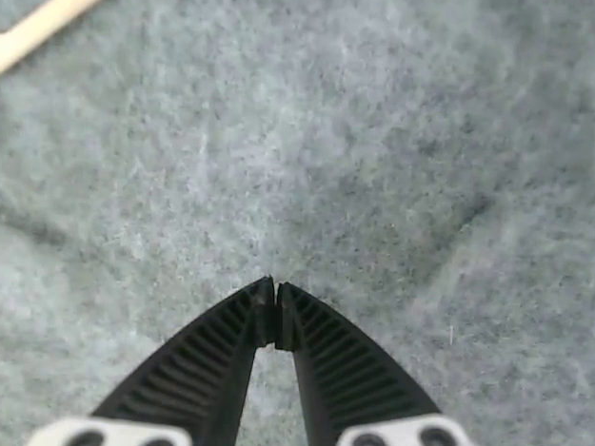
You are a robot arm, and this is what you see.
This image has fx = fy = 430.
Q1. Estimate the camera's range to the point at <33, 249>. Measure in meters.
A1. ~0.130 meters

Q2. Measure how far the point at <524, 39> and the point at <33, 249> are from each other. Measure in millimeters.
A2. ~150 millimeters

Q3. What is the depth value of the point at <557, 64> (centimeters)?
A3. ~11.3 centimeters

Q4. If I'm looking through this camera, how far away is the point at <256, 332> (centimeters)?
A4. ~11.4 centimeters

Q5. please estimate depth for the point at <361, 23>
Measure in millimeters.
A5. ~113 millimeters

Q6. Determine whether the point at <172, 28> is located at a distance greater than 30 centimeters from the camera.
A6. no

